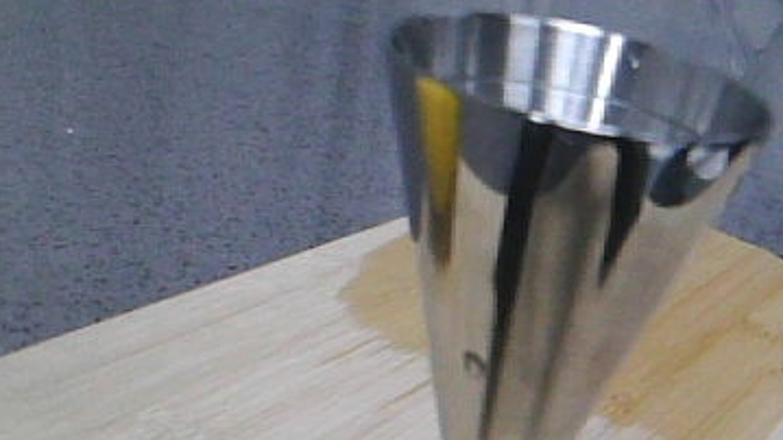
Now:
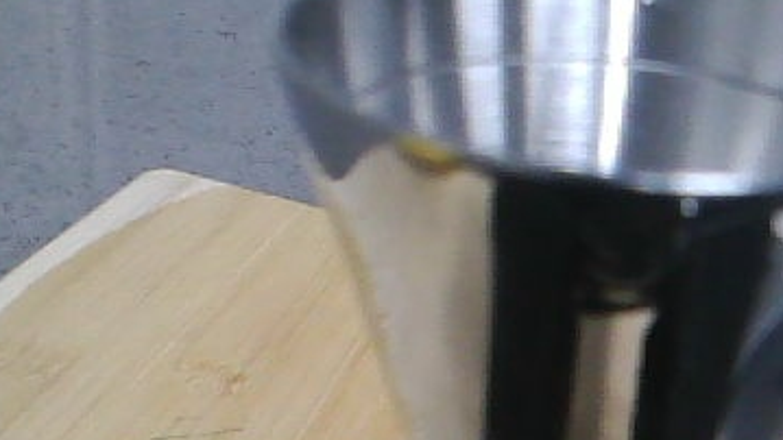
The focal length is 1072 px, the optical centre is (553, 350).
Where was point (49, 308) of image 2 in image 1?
hidden
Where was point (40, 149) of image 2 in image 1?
hidden
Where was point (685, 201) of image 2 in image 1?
moved
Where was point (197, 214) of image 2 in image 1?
hidden
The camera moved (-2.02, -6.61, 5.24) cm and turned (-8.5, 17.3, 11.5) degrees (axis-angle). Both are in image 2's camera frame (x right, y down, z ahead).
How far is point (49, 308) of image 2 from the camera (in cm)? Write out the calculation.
In image 1: hidden, so can't triangulate
Estimated depth ≈ 28.5 cm
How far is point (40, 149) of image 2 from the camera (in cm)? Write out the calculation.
In image 1: hidden, so can't triangulate
Estimated depth ≈ 39.6 cm
